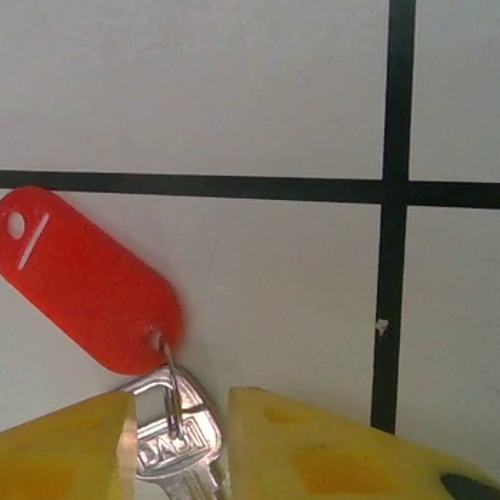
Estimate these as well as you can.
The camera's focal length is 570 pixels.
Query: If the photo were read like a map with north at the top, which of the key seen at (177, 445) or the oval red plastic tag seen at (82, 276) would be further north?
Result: the oval red plastic tag
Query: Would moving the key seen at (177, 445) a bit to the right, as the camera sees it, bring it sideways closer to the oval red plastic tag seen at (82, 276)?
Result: no
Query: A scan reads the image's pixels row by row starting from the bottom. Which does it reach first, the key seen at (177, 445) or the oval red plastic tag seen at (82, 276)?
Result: the key
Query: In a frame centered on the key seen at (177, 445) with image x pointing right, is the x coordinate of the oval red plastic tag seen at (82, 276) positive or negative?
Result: negative
